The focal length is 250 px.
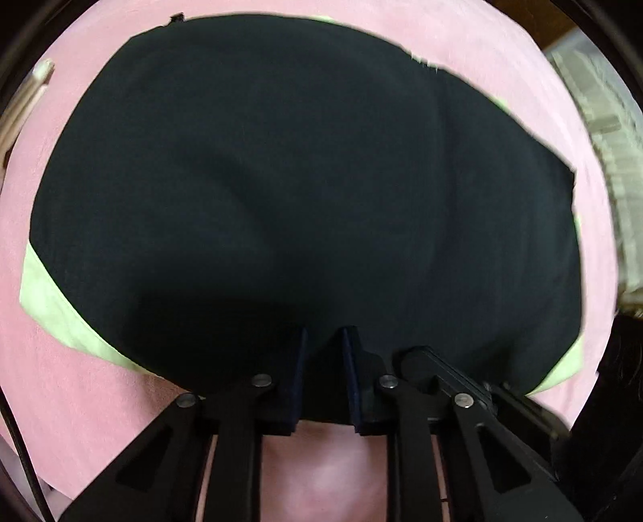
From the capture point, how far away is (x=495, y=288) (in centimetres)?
17.2

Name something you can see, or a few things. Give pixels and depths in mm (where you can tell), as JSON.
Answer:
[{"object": "black garment", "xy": [301, 192], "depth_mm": 138}, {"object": "pink bed", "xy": [80, 401]}]

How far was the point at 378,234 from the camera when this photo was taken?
14.9cm

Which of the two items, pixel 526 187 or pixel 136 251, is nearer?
pixel 136 251

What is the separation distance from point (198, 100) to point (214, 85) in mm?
16

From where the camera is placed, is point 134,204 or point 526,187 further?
point 526,187

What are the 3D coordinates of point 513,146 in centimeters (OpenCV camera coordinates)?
(19.5, -12.7, 16.8)

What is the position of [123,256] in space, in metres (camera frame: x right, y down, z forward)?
(-0.120, -0.010, 0.119)

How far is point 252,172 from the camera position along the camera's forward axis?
0.13 meters

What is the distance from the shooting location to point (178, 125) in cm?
12.0

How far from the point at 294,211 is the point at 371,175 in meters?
0.05

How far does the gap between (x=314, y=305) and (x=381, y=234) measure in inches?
2.32

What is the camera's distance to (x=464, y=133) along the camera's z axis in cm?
16.0

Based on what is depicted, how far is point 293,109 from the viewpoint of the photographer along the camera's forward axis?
5.30 inches

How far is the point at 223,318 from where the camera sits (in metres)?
0.14

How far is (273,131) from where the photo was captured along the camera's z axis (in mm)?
132

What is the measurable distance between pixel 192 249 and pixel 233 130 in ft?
0.25
